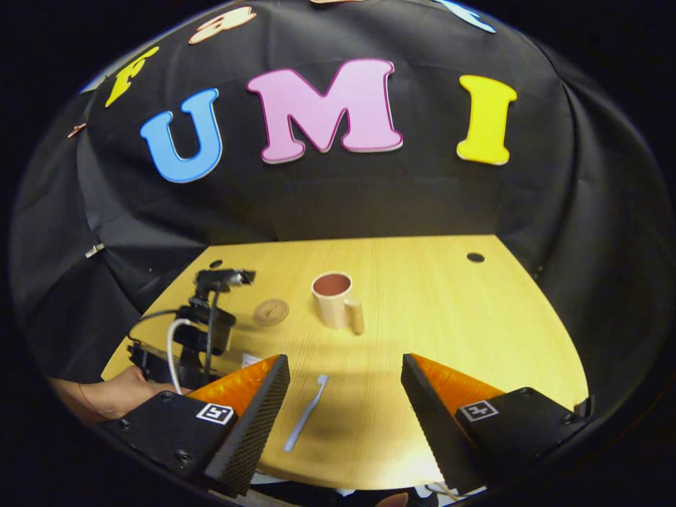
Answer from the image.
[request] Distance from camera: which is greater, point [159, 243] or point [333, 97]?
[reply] Point [159, 243].
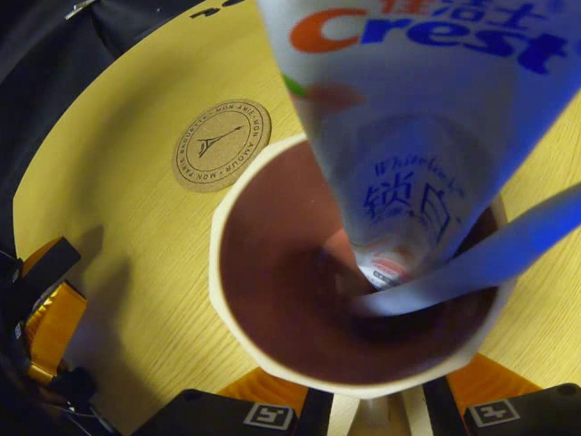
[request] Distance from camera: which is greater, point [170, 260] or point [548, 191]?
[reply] Point [170, 260].
